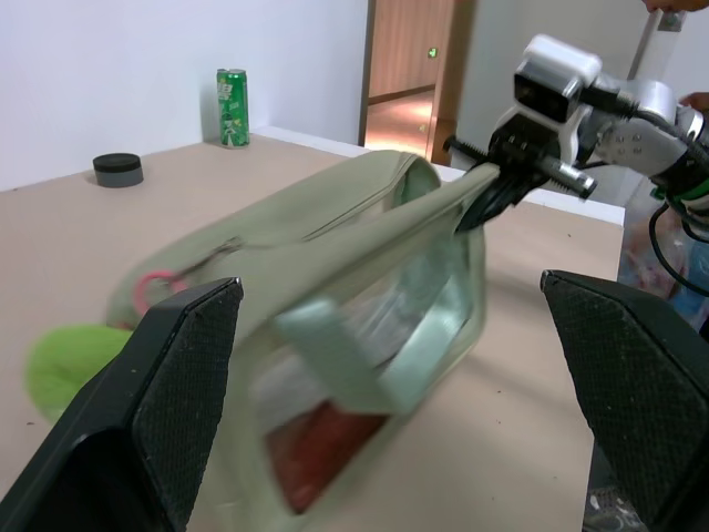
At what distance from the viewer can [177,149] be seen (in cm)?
81.5

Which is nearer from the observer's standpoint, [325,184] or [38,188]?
[325,184]

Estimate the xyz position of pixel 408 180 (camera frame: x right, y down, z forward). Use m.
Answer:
(0.035, -0.060, 0.299)

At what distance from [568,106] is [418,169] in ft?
0.36

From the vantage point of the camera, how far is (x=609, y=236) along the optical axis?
0.63 m

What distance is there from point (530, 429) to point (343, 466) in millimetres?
138

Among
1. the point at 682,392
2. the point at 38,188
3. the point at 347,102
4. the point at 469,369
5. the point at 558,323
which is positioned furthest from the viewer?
the point at 347,102

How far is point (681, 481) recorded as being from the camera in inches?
2.40

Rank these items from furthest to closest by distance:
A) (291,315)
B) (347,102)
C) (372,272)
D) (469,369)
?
1. (347,102)
2. (469,369)
3. (372,272)
4. (291,315)

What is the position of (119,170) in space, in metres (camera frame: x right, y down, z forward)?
(-0.347, -0.142, 0.627)

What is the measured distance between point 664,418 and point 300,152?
2.730ft

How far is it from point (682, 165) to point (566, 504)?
10.56 inches

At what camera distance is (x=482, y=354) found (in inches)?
14.85

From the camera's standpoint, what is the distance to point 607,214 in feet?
2.30

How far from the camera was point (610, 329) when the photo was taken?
0.248 ft

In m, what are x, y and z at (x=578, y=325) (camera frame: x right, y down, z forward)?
(0.044, 0.012, 0.087)

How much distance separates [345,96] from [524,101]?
3.306 ft

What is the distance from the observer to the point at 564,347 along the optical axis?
0.305 ft

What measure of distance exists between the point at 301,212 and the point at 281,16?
84.7 cm

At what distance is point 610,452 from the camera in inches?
2.95

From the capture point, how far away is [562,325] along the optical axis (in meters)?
0.09

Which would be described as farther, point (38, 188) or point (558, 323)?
point (38, 188)

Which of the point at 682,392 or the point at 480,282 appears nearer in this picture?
the point at 682,392
